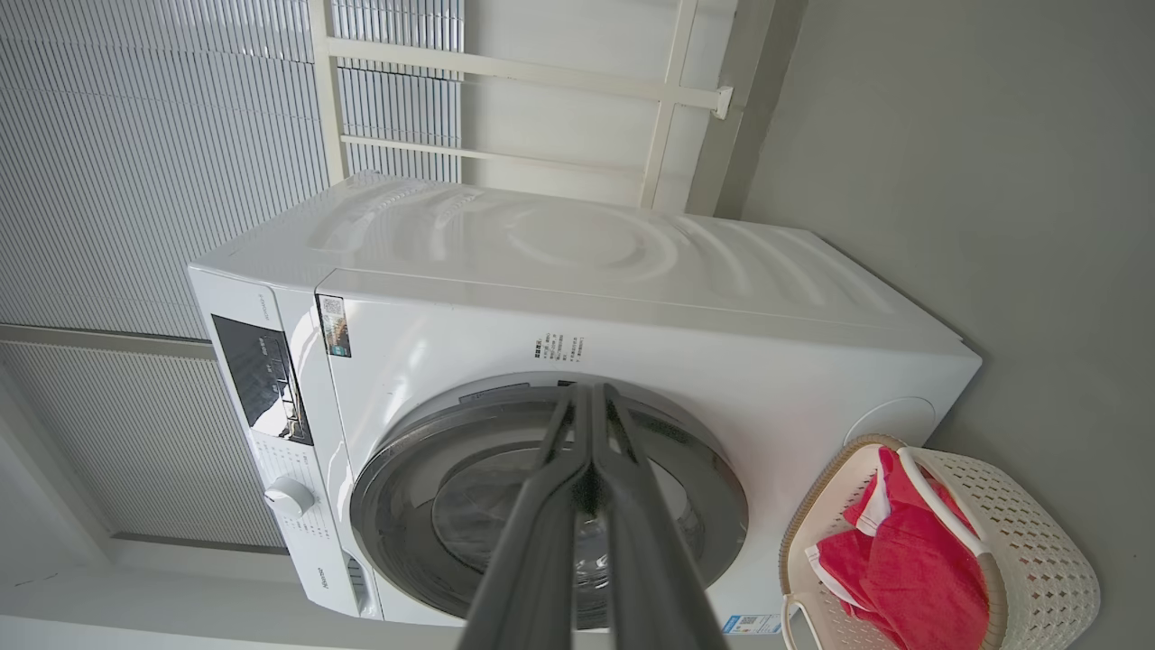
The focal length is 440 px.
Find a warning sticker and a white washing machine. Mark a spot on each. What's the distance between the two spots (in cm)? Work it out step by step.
Warning sticker: pixel (559, 346), depth ≈ 45.0 cm
White washing machine: pixel (415, 308), depth ≈ 44.1 cm
Offset across the image ≈ 14.8 cm
Depth offset = 45.0 - 44.1 = 0.9 cm
Distance = sqrt(offset across the image^2 + depth offset^2) = sqrt(14.8^2 + 0.9^2) = 14.8 cm
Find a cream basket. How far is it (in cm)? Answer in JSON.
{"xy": [1036, 570], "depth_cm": 34.9}
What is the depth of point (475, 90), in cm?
116.7
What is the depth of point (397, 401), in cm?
48.5
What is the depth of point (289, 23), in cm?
111.7
